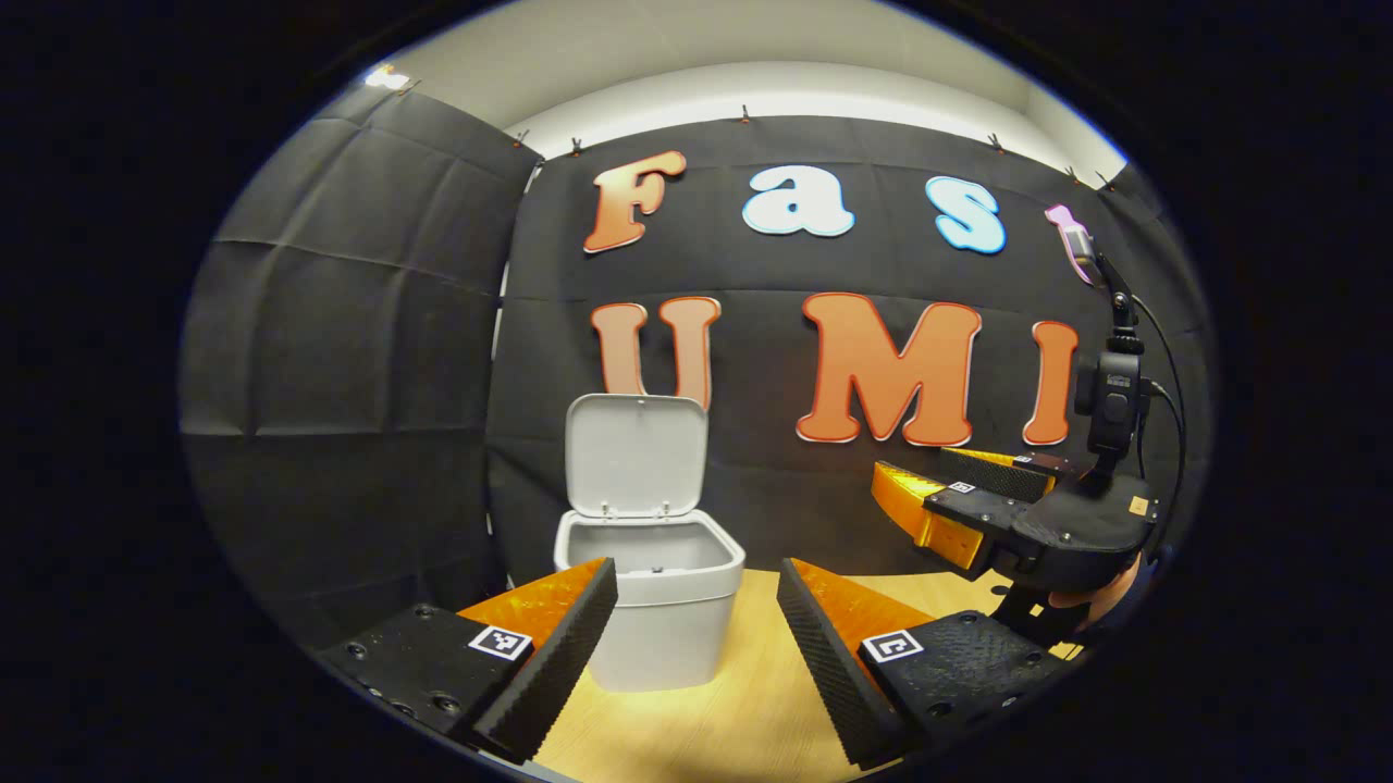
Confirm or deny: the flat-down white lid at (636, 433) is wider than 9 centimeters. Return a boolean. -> True
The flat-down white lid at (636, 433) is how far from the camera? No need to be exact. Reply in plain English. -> The estimated depth of the flat-down white lid at (636, 433) from the camera is 50 centimeters.
